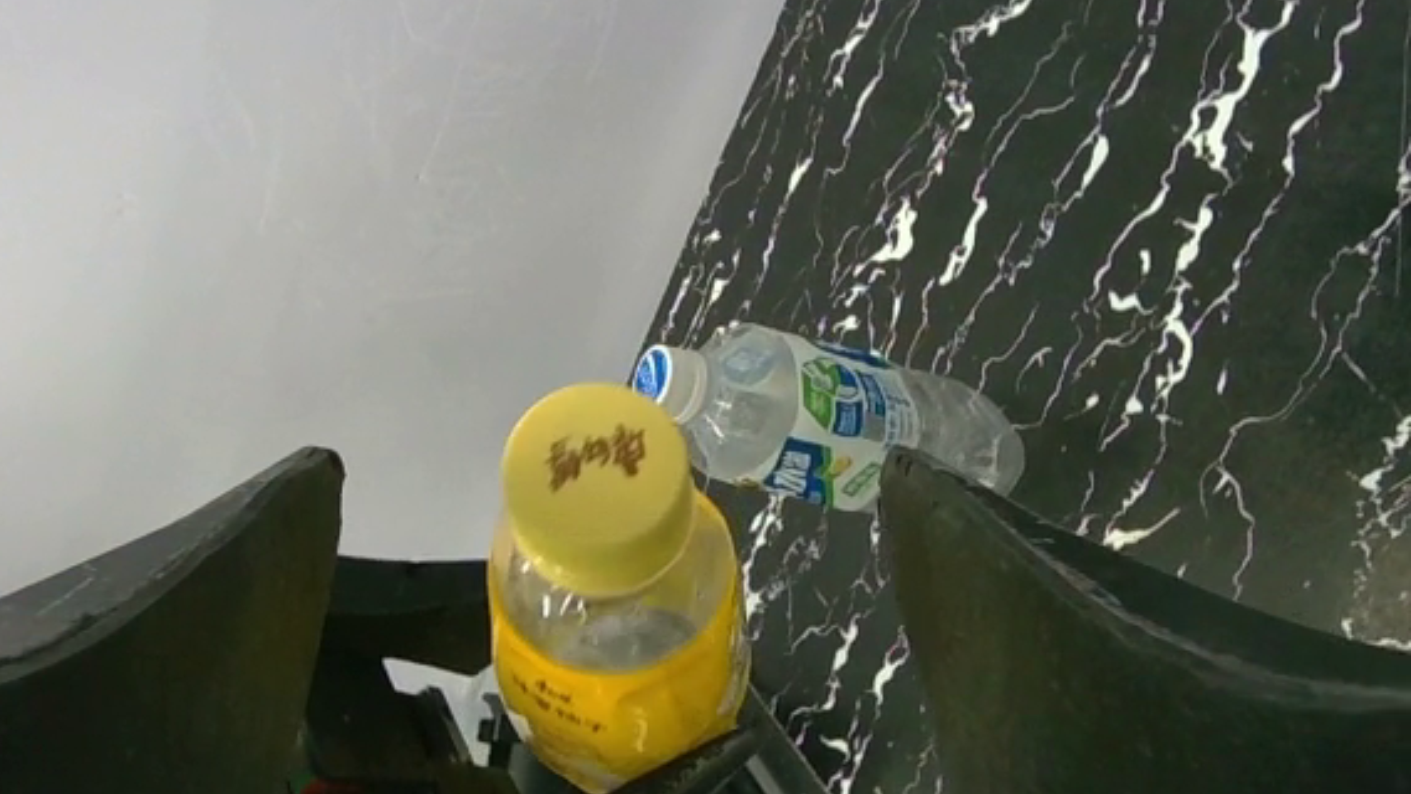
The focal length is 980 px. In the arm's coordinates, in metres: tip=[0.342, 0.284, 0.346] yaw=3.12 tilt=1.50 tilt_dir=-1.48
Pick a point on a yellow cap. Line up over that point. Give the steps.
Yellow cap: pixel (598, 485)
Spot straight below the gripper: (624, 476)
Gap right in the picture ≈ -0.004 m
Gap up in the picture ≈ -0.001 m
Picture right, in the arm's axes = (cos(yaw), sin(yaw)) = (cos(3.12), sin(3.12)) = (-1.000, 0.022)
Picture up, in the arm's axes = (-sin(yaw), cos(yaw)) = (-0.022, -1.000)
Move = gap right · picture right + gap up · picture up = -0.004 · (-1.000, 0.022) + (-0.001) · (-0.022, -1.000) = (0.004, 0.001) m
New position = tip + move = (0.342, 0.284) + (0.004, 0.001) = (0.346, 0.285) m
Distance to move = √(0.004² + 0.001²) = 0.004 m
Lined up already (within 0.02 m)? 0.004 < 0.02, so yes
